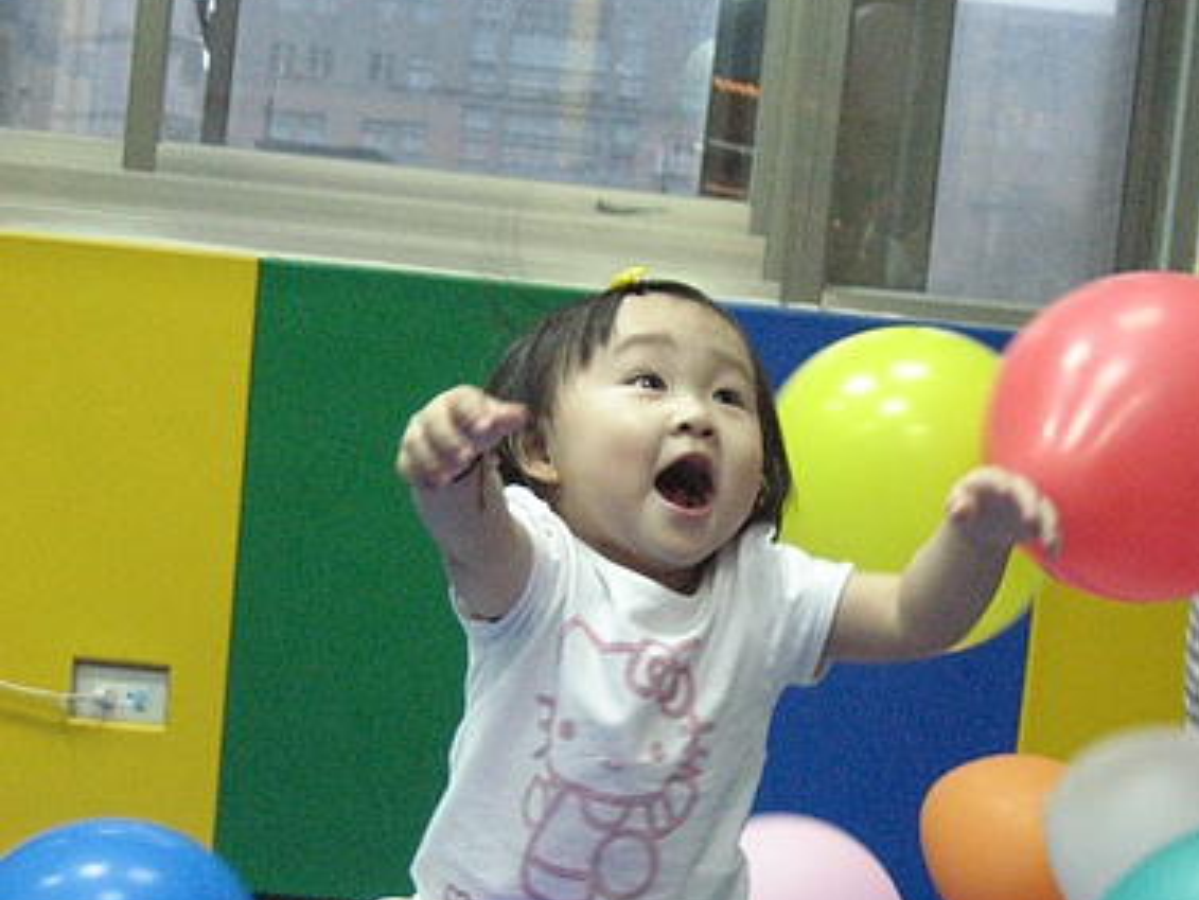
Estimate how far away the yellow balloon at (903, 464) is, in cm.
152.9
